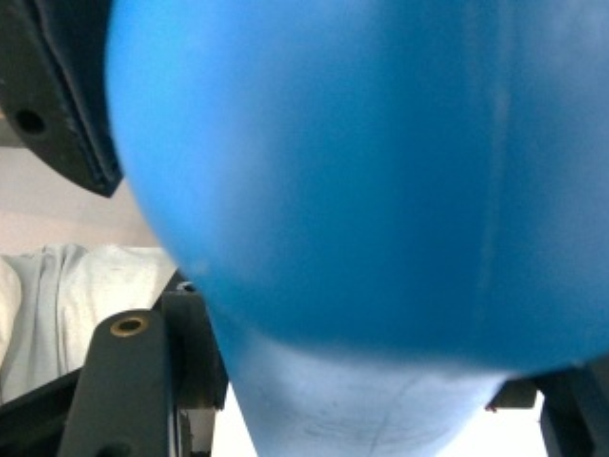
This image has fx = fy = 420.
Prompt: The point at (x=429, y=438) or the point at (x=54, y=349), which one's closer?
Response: the point at (x=429, y=438)

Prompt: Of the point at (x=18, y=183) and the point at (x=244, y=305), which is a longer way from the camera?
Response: the point at (x=18, y=183)

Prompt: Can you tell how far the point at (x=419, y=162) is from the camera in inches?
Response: around 1.6 in

